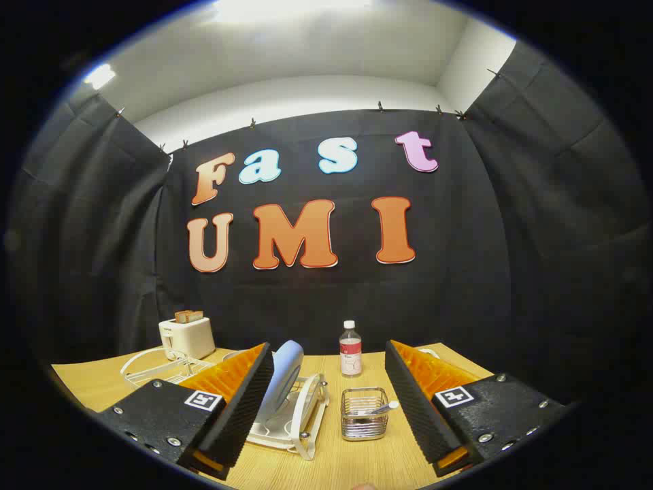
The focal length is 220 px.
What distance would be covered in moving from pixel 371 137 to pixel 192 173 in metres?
0.979

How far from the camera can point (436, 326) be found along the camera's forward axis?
729mm

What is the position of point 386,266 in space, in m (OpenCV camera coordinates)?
(0.221, 0.090, 0.805)

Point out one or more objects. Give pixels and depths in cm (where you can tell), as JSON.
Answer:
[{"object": "wooden table", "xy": [354, 463]}, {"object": "white wire rack", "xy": [162, 371]}, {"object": "white dish rack", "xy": [301, 419]}, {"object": "small metal wire basket", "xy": [364, 413]}, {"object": "pale blue plate", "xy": [284, 378]}, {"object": "white toaster", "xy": [187, 337], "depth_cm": 52.4}]

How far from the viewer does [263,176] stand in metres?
0.958

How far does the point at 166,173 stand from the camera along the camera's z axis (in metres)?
1.041

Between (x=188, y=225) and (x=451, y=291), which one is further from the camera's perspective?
(x=188, y=225)

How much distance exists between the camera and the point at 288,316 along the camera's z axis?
2.630ft

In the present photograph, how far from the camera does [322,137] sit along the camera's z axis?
0.975 metres

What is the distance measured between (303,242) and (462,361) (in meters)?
0.735

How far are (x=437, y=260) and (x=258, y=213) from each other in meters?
0.763

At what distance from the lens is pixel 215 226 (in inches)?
36.50

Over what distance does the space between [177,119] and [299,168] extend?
135.3cm

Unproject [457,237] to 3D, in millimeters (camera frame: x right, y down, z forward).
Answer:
(528, -42, 791)

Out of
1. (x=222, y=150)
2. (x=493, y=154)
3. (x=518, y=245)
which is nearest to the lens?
(x=518, y=245)

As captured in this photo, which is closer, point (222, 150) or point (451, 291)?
point (451, 291)

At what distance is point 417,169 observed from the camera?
88.0 cm

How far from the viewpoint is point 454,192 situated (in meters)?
0.835
